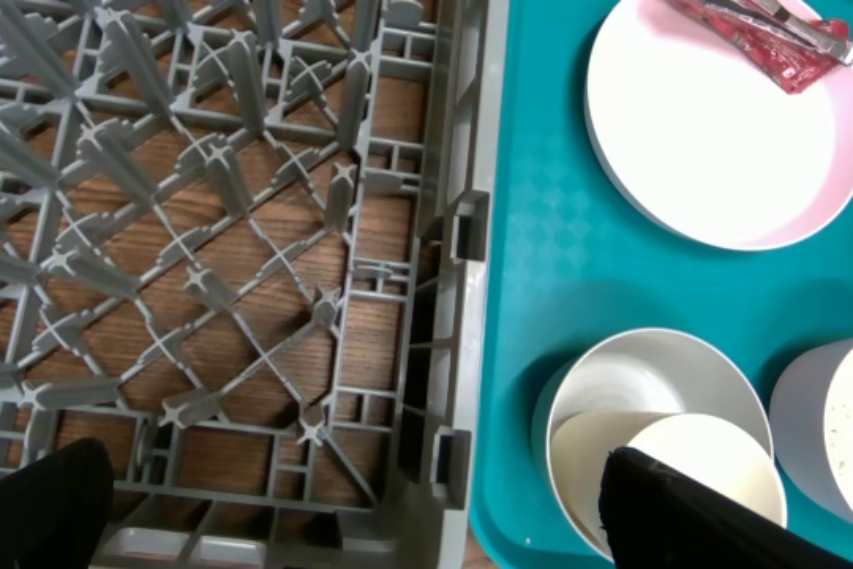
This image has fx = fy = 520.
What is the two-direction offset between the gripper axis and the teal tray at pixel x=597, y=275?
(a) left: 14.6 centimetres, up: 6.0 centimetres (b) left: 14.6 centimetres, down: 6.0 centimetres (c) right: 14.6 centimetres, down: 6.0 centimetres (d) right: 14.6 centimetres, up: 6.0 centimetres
c
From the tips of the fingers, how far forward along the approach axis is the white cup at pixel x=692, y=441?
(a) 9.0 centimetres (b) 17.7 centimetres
a
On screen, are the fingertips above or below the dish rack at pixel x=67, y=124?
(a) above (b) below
b
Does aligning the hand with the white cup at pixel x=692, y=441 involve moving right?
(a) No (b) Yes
b
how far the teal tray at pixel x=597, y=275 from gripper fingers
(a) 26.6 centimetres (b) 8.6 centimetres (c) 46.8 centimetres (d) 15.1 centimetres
a
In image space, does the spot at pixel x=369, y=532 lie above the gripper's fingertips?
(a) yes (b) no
b
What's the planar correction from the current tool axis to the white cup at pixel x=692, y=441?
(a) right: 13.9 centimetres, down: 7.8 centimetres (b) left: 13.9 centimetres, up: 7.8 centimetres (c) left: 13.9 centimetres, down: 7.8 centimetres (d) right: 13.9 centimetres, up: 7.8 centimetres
a
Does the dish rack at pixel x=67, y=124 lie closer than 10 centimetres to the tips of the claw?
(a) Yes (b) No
b
